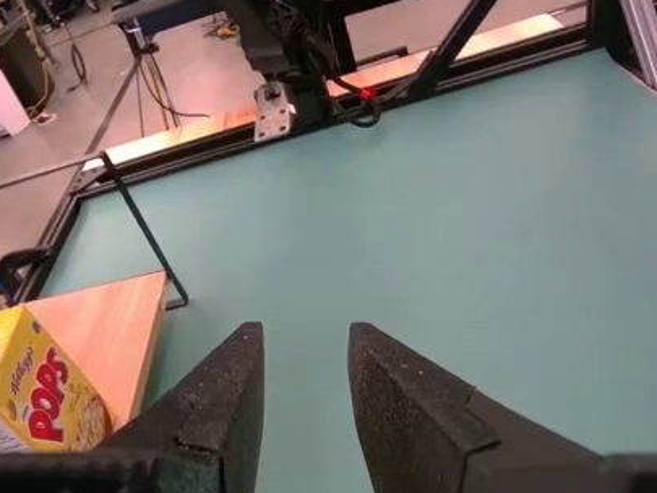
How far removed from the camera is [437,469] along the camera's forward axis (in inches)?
2.63

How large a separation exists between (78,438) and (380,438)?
11.83 inches

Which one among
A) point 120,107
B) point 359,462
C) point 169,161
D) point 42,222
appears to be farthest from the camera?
point 120,107

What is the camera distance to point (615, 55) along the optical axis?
667 millimetres

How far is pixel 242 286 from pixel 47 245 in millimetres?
304

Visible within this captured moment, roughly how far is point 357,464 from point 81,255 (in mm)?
456

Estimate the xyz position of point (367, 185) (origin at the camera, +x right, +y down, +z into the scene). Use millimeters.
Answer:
(41, -67, 592)

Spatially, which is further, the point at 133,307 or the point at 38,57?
the point at 38,57

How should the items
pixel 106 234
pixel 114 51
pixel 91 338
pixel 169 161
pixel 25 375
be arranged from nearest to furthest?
pixel 25 375, pixel 91 338, pixel 106 234, pixel 169 161, pixel 114 51

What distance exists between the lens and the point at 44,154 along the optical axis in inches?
129.96

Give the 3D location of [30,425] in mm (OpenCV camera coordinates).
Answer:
(-168, 102, 275)

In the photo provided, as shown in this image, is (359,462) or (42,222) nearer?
(359,462)

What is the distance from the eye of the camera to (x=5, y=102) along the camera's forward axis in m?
3.68

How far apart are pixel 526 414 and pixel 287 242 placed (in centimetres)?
28.3

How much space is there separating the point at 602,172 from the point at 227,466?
53.4 centimetres

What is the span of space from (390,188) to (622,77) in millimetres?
291

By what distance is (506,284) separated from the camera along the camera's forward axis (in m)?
0.44

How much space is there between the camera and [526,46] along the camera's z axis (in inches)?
28.39

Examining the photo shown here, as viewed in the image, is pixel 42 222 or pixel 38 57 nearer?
pixel 42 222

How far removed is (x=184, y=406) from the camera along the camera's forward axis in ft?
0.22

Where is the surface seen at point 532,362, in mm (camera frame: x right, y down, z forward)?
(140, 81, 383)

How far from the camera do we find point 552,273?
0.44 meters

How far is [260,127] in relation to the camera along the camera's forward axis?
73.8cm
